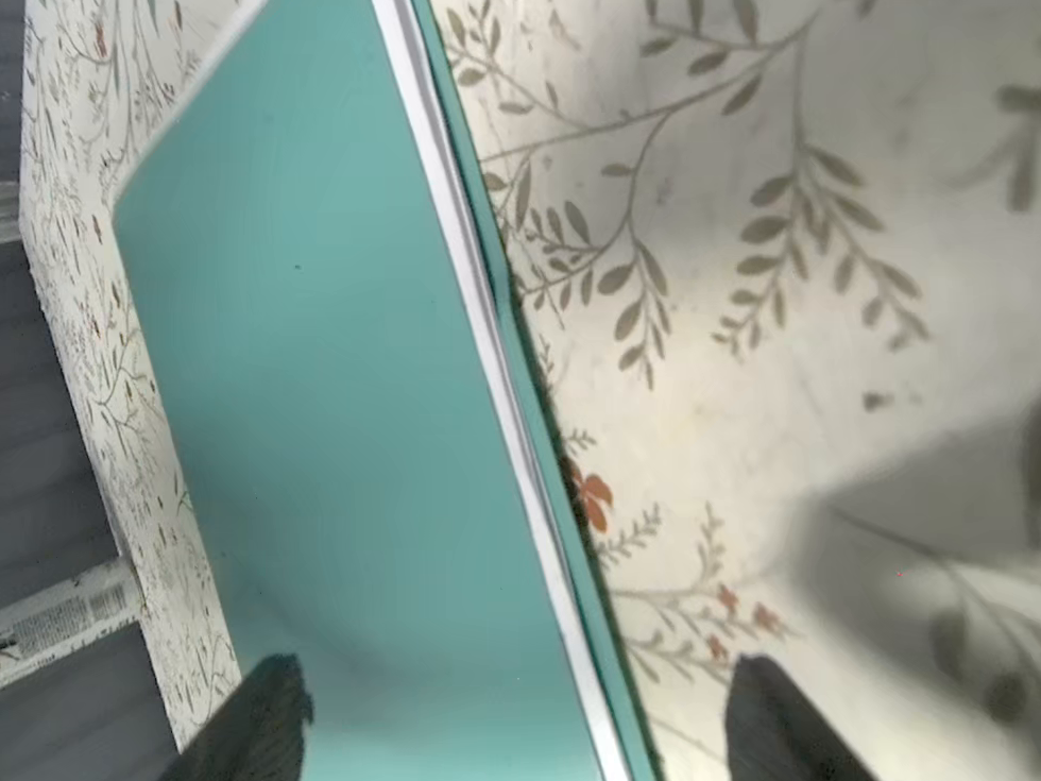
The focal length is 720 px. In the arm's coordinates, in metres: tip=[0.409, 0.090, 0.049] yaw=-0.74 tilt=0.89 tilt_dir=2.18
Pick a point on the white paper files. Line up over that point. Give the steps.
White paper files: at (499, 374)
Spot straight below the gripper: (687, 567)
Gap right in the picture ≈ -0.043 m
Gap up in the picture ≈ 0.019 m
Picture right, in the arm's axes = (cos(yaw), sin(yaw)) = (cos(-0.74), sin(-0.74)) = (0.738, -0.674)
Picture up, in the arm's axes = (-sin(yaw), cos(yaw)) = (0.674, 0.738)
Move = gap right * picture right + gap up * picture up = -0.043 * (0.738, -0.674) + 0.019 * (0.674, 0.738) = (-0.019, 0.043) m
Goal = tip + move = (0.409, 0.090) + (-0.019, 0.043) = (0.390, 0.133) m
Length of the move = sqrt((-0.019)^2 + 0.043^2) = 0.047 m
Lined up before the move (within 0.02 m)? 0.047 >= 0.02, so no
